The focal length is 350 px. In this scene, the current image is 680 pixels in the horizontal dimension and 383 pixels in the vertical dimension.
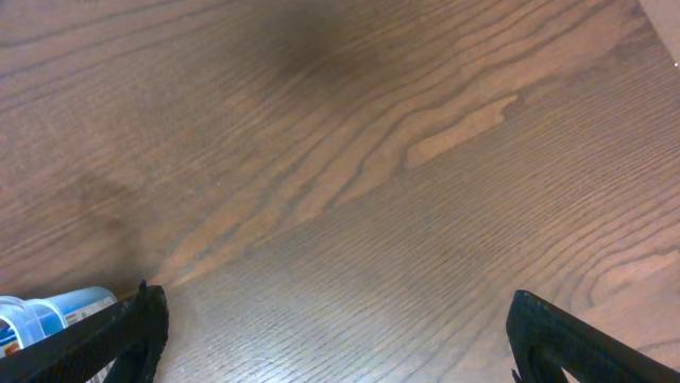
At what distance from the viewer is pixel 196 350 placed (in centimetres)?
27.7

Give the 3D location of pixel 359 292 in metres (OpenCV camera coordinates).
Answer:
(0.019, 0.086, 0.290)

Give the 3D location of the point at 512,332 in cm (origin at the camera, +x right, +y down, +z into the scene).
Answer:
(4.8, 3.9, 9.4)

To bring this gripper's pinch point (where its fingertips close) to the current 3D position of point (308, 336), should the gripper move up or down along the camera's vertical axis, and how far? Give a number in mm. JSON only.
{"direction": "down", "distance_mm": 86}

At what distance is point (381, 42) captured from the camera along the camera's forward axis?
1.019 feet

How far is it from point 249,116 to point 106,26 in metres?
0.145

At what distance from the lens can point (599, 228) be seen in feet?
1.018

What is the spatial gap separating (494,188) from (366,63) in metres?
0.160

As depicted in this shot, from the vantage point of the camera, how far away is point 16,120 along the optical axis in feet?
0.923

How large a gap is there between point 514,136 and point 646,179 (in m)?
0.132

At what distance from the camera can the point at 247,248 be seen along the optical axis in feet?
0.940

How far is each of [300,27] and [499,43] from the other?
0.185 m

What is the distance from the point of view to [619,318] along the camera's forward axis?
304 mm

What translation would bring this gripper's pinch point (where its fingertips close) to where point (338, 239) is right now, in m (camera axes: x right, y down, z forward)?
(0.002, 0.007, 0.198)

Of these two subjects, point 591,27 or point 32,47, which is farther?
point 591,27

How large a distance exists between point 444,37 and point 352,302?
0.823 feet

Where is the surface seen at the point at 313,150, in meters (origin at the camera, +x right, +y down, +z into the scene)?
(-0.020, -0.034, 0.298)

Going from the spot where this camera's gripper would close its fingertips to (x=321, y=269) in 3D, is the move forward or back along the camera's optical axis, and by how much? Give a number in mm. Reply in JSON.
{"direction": "forward", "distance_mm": 195}

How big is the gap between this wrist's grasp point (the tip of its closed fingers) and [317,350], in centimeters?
21.3

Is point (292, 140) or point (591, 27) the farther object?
point (591, 27)

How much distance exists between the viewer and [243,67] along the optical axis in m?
0.299

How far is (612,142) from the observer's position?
318mm

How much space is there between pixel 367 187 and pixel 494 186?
11.5 centimetres

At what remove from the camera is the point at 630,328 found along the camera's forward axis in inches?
11.98
